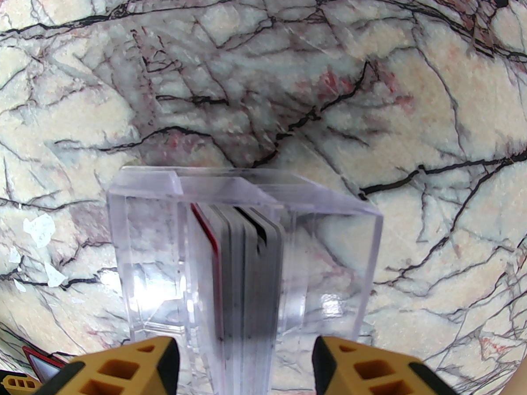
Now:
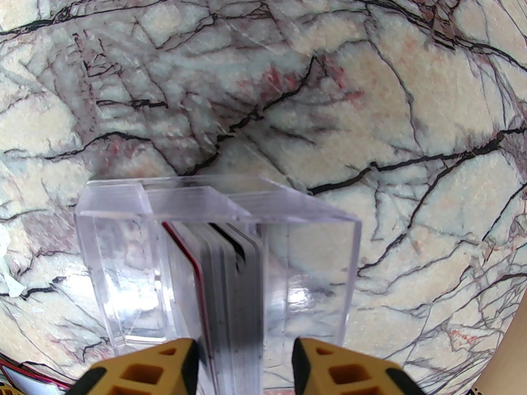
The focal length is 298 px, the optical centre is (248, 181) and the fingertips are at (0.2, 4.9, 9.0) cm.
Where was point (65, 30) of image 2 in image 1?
[123, 26]
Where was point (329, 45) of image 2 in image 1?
[381, 51]
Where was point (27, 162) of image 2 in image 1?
[79, 153]
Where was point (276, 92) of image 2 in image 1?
[332, 94]
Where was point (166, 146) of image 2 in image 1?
[225, 142]
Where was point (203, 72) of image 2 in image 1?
[263, 72]
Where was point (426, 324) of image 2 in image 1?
[460, 330]
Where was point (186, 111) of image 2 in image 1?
[247, 109]
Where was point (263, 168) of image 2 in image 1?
[319, 167]
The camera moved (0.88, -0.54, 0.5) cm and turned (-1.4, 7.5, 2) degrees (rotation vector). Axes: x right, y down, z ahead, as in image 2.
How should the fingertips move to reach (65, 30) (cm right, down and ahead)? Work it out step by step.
In image 1: (123, 26)
Lens distortion: too large to triangulate
Depth ≈ 12.1 cm
Right of the camera ≈ -10.1 cm
Down from the camera ≈ -8.4 cm
Offset = (right, down, depth) - fingertips = (-10.1, -8.4, 12.1) - (0.2, 4.9, 9.0) = (-10.3, -13.3, 3.1) cm
Is that point where the fingertips would close? no
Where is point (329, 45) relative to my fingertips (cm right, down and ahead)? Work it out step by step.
In image 1: (381, 51)
Lens distortion: small
With the camera's turn undone = (381, 51) rotated by (1.4, -7.5, -2) degrees = (333, 45)
Shift in x = 333 - 329 = 4 px, too small to triangulate
Depth ≈ 13.5 cm
Right of the camera ≈ 4.1 cm
Down from the camera ≈ -7.0 cm
Offset = (right, down, depth) - fingertips = (4.1, -7.0, 13.5) - (0.2, 4.9, 9.0) = (3.9, -11.9, 4.5) cm
Is that point where the fingertips would close? no
